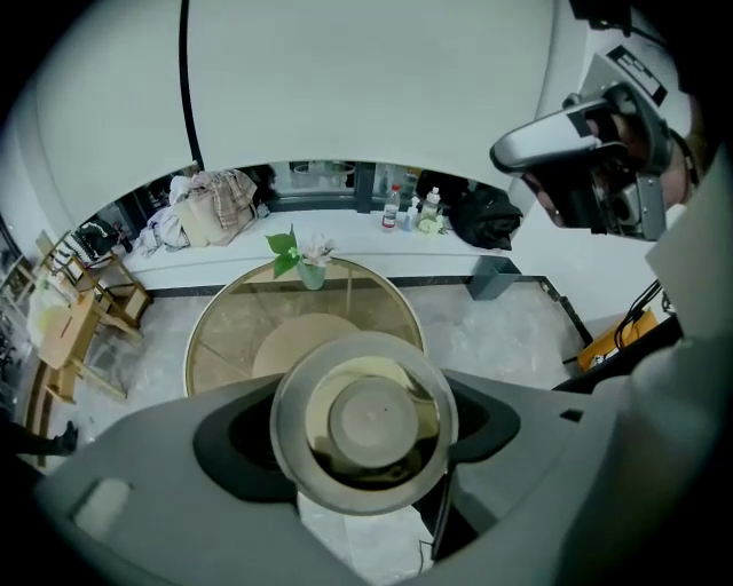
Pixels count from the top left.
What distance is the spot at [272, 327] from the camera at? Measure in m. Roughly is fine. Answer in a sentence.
From the lens, the spot at [272, 327] is about 0.63 metres away.

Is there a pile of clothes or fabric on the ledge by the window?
Yes, on its left side.

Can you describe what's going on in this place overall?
This is a wide fisheye view of an indoor room with a round table in the middle and a long white ledge beneath pale window blinds. Clothes, bottles and a black bundle sit along the ledge, and wooden furniture stands on the left. Grey and white robotic equipment fills the foreground and the right side.

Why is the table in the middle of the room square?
It isn't square; the table in the middle is round.

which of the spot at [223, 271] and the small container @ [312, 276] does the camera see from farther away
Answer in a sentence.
Ranking the spot at [223, 271] and the small container @ [312, 276] by depth, the farther comes out as the spot at [223, 271].

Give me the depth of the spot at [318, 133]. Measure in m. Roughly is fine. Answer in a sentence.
The spot at [318, 133] appears at a camera distance of 0.57 metres.

